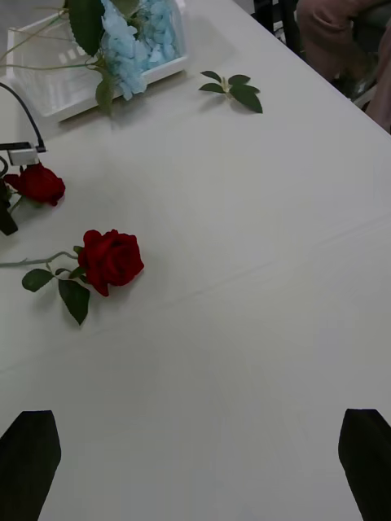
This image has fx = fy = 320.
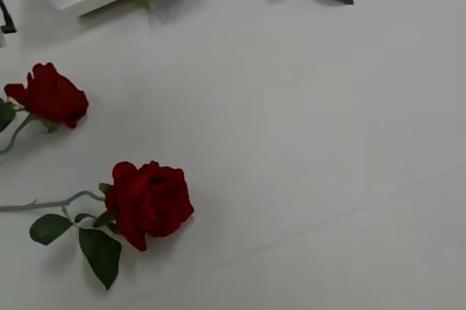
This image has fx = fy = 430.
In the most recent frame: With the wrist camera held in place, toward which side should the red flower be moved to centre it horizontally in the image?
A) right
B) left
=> A
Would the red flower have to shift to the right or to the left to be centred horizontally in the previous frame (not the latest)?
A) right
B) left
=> A
